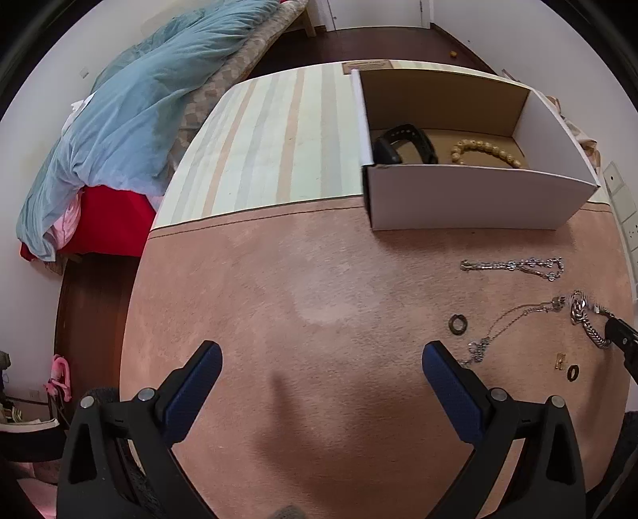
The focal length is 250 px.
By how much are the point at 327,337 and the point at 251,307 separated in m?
0.060

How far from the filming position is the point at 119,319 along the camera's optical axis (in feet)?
2.506

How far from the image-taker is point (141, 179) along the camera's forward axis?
0.889ft

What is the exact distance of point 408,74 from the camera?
0.140m

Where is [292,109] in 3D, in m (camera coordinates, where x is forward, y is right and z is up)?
(0.247, -0.033, 0.193)

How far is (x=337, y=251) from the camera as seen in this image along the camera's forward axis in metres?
0.174

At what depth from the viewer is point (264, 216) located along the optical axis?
198 millimetres

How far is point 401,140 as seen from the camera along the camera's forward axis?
0.622 ft

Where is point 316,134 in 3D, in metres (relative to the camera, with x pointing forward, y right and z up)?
(0.221, -0.004, 0.138)

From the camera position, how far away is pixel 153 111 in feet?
0.775

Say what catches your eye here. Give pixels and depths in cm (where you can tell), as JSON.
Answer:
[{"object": "pink cloth", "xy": [319, 288], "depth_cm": 16.8}, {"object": "white cardboard box", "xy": [471, 200], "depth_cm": 12.3}, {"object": "beige bead bracelet", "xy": [486, 148]}, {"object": "blue cover", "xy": [120, 128]}, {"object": "dark ring", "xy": [457, 323]}, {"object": "striped cloth", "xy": [271, 140], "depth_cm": 23.2}]

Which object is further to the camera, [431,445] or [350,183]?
[350,183]

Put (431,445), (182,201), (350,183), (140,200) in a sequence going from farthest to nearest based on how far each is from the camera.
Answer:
(140,200) > (182,201) > (350,183) > (431,445)

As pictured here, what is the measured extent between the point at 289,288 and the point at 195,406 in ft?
0.353

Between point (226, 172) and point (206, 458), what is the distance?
272 mm

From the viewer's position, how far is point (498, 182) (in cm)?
10.3

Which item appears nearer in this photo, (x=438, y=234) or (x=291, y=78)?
(x=438, y=234)

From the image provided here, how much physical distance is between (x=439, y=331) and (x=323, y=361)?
77 millimetres
